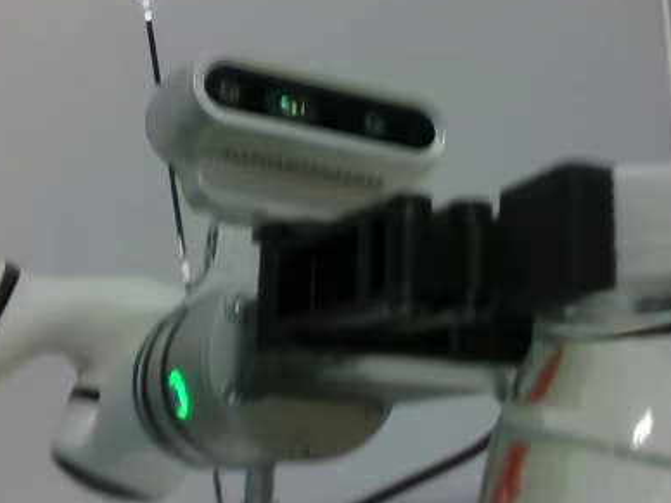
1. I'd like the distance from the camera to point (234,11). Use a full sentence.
From where the picture was taken, point (234,11) is about 793 millimeters away.
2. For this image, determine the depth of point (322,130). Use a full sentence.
In camera coordinates, point (322,130) has a depth of 321 millimeters.
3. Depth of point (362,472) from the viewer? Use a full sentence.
Point (362,472) appears at a camera distance of 830 millimeters.
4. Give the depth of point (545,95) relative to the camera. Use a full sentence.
The camera is separated from point (545,95) by 838 millimeters.
